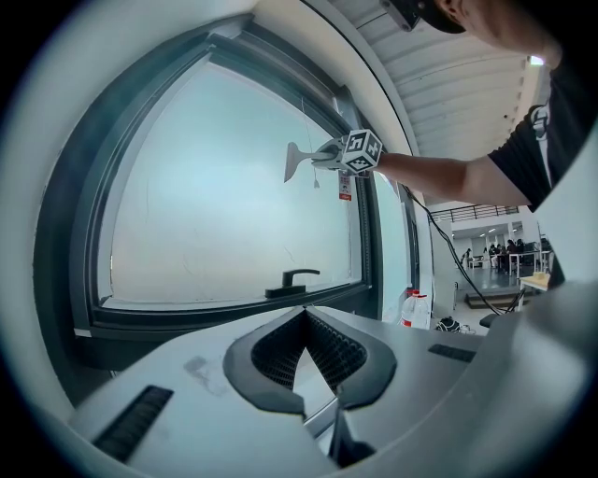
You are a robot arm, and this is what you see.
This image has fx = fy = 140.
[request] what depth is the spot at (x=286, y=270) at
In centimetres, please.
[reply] Approx. 39.1 cm
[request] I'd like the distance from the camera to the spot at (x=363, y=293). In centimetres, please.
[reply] Approx. 54.5 cm
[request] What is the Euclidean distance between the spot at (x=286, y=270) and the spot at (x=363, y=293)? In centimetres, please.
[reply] Approx. 36.8 cm
